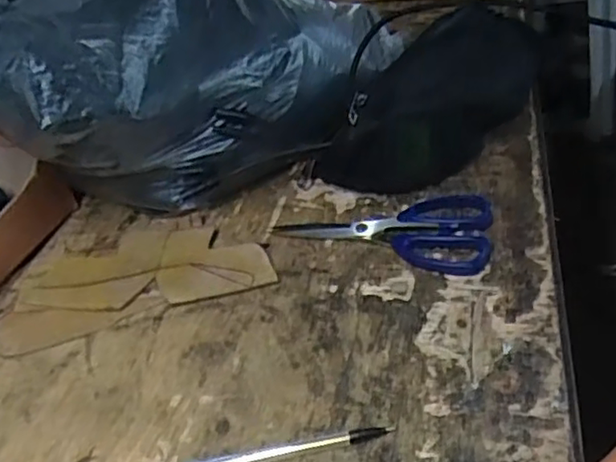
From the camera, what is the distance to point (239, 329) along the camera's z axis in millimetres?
507

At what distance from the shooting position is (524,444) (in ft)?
1.287

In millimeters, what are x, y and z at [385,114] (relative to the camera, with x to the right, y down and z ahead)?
(67, -100, 545)

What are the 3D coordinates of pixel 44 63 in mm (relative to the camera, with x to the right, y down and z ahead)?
(-180, -118, 485)

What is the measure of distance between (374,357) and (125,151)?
9.83 inches

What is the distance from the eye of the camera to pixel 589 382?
4.035 ft

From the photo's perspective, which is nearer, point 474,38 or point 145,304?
point 145,304

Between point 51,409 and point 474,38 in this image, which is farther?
point 474,38

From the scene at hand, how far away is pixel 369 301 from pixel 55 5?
1.080ft

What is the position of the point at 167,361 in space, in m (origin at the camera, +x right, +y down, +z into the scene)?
(-0.097, 0.093, 0.496)

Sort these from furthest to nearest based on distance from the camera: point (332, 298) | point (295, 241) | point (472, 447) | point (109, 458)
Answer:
1. point (295, 241)
2. point (332, 298)
3. point (109, 458)
4. point (472, 447)

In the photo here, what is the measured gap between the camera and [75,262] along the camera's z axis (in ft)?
1.905

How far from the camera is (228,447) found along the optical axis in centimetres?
43.3

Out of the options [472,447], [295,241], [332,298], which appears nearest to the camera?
[472,447]

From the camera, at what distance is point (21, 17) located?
505 mm

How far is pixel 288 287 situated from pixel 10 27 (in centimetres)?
27.3

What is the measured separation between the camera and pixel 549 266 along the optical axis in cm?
49.1

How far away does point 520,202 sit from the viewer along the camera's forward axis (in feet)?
1.799

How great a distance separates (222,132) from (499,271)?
0.257 metres

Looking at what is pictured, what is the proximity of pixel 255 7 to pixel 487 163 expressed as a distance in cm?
26.1

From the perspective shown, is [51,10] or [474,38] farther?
[474,38]

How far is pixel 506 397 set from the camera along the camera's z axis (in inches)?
16.45

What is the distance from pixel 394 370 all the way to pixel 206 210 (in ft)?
0.819
